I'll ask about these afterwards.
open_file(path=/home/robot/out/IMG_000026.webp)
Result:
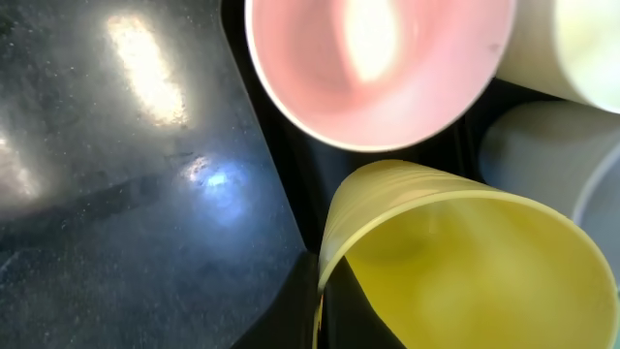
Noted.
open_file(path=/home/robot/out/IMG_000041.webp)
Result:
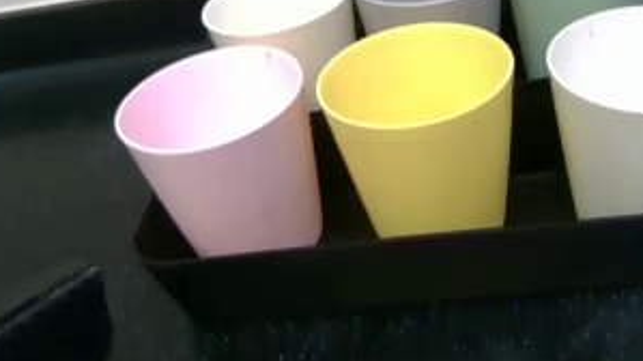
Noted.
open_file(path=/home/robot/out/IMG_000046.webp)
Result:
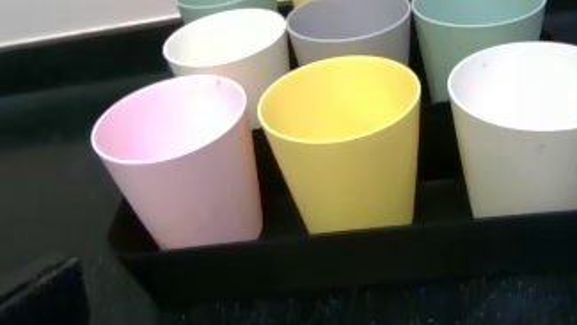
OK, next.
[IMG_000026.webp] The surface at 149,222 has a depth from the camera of 19.7 centimetres.
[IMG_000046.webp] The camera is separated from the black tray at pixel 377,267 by 28.3 centimetres.
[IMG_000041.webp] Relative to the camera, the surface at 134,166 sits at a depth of 42.6 centimetres.
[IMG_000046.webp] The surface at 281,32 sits 36.3 centimetres from the camera.
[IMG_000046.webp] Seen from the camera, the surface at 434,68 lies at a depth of 35.6 centimetres.
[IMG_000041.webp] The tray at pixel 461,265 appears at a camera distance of 27.8 centimetres.
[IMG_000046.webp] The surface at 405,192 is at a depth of 28.6 centimetres.
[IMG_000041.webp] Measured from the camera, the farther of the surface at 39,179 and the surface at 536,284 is the surface at 39,179.
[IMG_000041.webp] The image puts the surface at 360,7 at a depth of 36.7 centimetres.
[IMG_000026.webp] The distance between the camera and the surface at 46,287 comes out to 20.5 centimetres.
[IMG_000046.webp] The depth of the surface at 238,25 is 39.9 centimetres.
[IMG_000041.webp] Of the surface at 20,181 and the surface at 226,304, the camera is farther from the surface at 20,181.
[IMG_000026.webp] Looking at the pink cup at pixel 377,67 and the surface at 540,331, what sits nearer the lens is the surface at 540,331.
